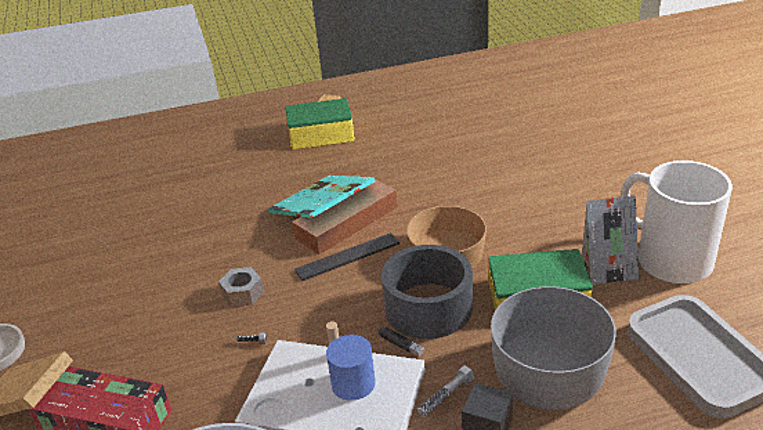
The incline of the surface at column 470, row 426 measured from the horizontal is 90°.
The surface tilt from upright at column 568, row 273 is 90°.
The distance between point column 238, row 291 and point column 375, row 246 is 0.164 metres.
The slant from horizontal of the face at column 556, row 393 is 84°.
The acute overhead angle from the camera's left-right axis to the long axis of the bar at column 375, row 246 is 28°.
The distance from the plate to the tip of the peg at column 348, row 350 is 0.042 metres.
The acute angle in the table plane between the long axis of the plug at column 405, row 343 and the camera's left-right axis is 41°.
